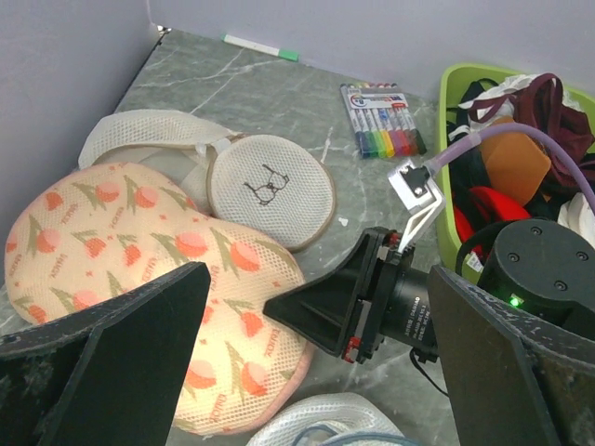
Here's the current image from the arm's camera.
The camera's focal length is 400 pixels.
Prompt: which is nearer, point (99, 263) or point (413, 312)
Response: point (413, 312)

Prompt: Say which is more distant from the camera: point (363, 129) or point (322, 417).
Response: point (363, 129)

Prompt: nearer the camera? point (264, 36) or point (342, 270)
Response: point (342, 270)

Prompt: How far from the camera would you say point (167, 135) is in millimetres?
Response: 497

